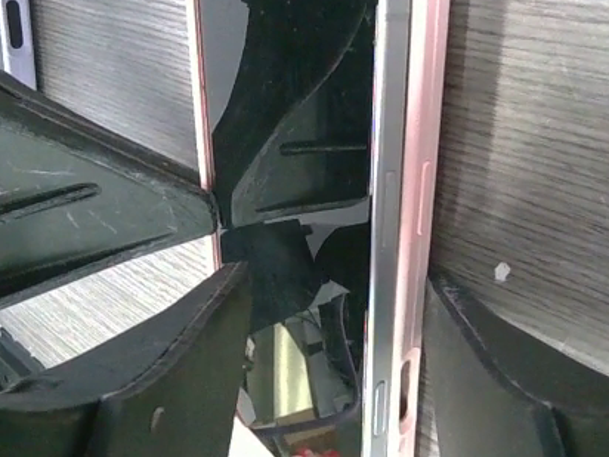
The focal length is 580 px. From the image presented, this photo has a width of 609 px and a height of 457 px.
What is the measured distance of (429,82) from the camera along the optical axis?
0.119 meters

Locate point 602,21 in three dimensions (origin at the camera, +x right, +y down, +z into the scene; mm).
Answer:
(56, -39, 104)

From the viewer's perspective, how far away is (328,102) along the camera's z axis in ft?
0.425

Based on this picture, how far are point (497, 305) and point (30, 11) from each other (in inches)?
8.64

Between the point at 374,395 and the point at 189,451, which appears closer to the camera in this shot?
the point at 189,451

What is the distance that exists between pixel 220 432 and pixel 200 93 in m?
0.090

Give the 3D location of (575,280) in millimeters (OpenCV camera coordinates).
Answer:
(60, 11, 123)

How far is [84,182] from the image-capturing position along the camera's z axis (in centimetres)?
16.4

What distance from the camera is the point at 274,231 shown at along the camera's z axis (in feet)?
0.517

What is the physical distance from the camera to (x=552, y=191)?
12.1cm

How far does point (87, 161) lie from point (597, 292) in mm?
133

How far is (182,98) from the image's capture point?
0.640 ft

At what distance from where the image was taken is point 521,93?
119 millimetres

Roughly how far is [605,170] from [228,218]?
10.3 cm

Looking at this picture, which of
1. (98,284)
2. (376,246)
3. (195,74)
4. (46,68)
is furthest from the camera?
(98,284)

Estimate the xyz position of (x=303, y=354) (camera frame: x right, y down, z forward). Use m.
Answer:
(0.000, 0.035, 0.163)

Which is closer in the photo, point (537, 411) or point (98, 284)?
point (537, 411)

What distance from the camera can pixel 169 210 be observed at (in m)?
0.171

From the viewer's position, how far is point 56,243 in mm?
172

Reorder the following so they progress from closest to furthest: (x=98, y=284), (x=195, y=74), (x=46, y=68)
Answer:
(x=195, y=74), (x=46, y=68), (x=98, y=284)

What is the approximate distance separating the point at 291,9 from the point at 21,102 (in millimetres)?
82

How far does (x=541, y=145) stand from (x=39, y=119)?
128mm

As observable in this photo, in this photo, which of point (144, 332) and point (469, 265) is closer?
point (144, 332)
